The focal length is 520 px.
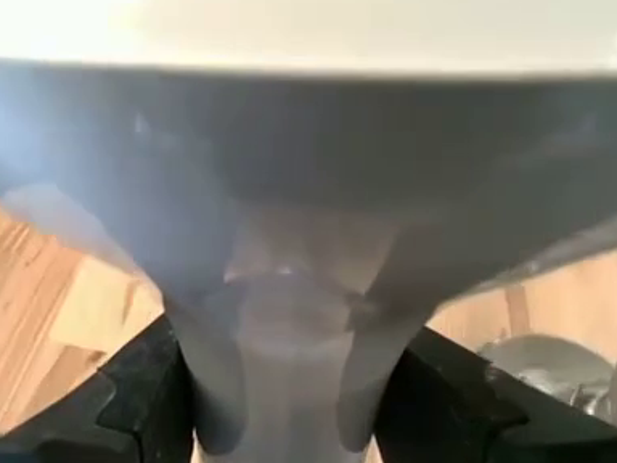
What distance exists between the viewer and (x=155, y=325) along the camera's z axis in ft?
0.28

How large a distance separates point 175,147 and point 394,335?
3.9 cm

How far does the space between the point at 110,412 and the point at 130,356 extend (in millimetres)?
16

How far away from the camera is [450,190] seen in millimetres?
51

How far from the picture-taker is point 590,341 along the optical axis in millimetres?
381

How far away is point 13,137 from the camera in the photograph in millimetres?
47

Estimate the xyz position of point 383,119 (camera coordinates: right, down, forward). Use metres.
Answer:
(0.006, -0.009, 0.045)

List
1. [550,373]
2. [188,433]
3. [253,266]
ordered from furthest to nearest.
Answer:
1. [550,373]
2. [188,433]
3. [253,266]

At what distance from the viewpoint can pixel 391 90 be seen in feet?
0.14

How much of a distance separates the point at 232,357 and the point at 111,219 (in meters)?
0.03

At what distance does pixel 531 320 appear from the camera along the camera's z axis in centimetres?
38.2

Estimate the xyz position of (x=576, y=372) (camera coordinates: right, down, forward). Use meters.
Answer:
(0.144, 0.077, 0.305)

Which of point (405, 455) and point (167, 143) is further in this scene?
point (405, 455)

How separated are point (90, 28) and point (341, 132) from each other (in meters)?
0.02

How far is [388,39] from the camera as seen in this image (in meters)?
0.04

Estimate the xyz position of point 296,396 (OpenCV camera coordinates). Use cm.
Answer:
(-0.2, 2.4, 7.4)

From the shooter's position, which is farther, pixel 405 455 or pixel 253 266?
pixel 405 455

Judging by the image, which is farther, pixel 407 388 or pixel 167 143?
pixel 407 388

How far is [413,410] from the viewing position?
0.08 metres

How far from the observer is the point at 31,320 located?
1.022ft

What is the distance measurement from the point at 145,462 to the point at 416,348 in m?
0.04

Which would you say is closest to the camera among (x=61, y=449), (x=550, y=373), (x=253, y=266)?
(x=61, y=449)

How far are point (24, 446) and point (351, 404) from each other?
54 millimetres
